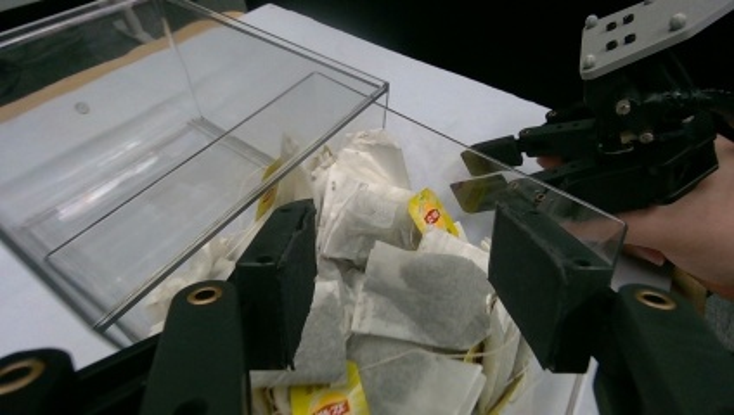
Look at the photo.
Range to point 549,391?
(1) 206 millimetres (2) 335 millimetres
1
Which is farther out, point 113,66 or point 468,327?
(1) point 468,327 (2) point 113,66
2
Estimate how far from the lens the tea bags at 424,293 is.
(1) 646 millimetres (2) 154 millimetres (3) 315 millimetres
2
